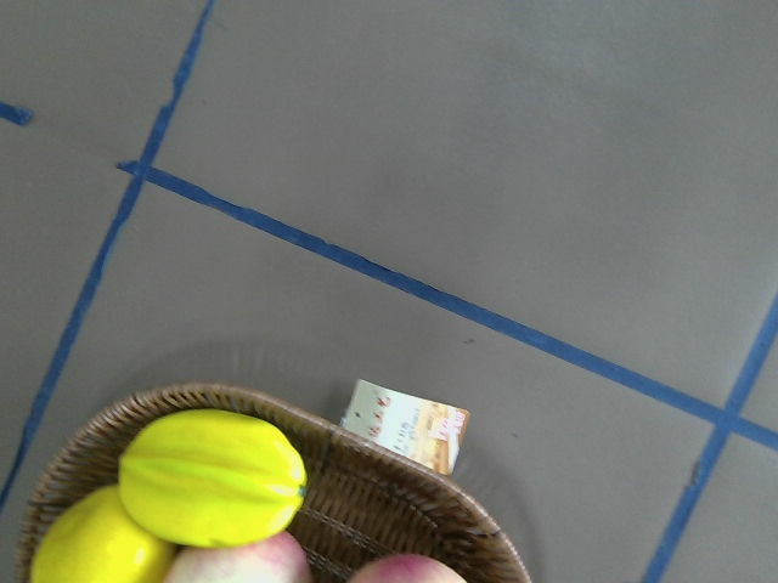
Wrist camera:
To approach the ridged starfruit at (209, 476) from the side facing the lemon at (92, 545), do I come in from the right or left, in the camera view?
Left
If the lemon is handed over to where the ridged starfruit sits, which way does it travel in the image, right or left?
Right
